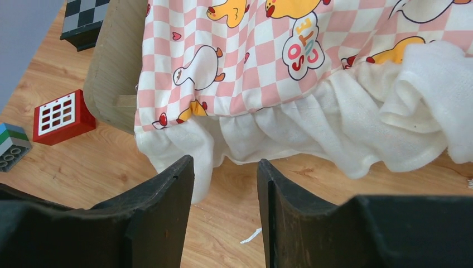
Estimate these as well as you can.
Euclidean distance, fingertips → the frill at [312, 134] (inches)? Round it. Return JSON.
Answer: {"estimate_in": 3}
